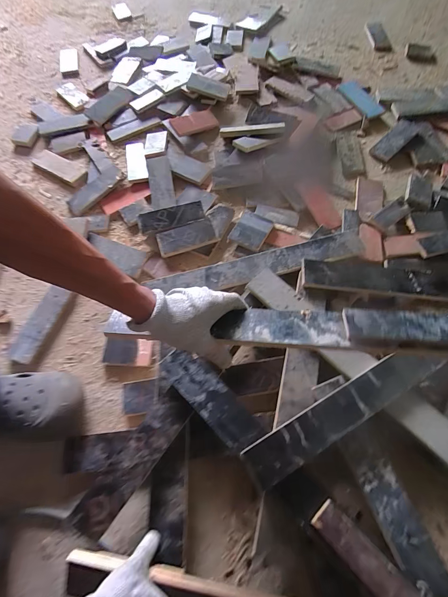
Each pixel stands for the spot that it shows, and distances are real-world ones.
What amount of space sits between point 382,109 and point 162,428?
1.106 metres

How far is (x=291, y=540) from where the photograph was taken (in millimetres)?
445

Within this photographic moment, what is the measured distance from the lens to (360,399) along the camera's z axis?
1.677ft

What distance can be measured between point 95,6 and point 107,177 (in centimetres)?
106.9

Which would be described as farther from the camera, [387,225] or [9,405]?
[387,225]

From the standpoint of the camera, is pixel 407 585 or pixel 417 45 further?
pixel 417 45

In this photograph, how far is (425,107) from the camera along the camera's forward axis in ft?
3.021

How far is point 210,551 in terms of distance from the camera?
0.491m

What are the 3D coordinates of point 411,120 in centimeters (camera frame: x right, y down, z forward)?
(55.9, -53.2, 89.0)

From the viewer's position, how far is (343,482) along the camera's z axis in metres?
0.482

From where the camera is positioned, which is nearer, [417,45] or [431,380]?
[431,380]

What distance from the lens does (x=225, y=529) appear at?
0.504 m

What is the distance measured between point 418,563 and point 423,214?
2.304 ft

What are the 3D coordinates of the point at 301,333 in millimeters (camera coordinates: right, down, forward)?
(108, 49, 416)

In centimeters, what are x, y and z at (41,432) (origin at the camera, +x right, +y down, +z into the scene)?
(-32.9, 24.1, 53.6)

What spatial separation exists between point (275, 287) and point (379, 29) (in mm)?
1204

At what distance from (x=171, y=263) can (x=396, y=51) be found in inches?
45.63

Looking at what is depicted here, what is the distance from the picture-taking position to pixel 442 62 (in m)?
1.036

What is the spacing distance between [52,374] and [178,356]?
256mm

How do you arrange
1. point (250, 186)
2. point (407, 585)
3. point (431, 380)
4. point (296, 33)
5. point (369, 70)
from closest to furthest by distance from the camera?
point (407, 585), point (431, 380), point (250, 186), point (369, 70), point (296, 33)

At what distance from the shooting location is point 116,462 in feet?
1.620

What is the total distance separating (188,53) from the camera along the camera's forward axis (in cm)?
110.5

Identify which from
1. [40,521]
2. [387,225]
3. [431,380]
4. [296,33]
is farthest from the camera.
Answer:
[296,33]
